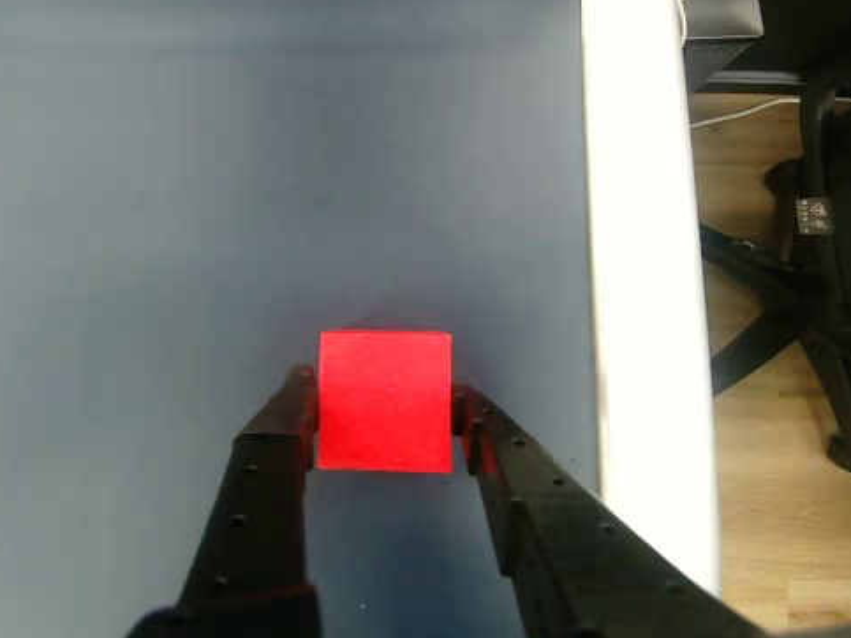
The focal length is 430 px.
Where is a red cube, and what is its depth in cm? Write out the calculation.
Location: (384, 399)
Opposite edges: (384, 330), (384, 471)
Size in pixels = 471 - 330 = 141 px
Physical size ≈ 3.9 cm
Distance = focal length · physical size / size in pixels = 430 · 3.9 / 141 = 11.9 cm
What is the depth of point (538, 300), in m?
0.165
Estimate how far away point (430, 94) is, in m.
0.180
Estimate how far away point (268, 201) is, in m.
0.180
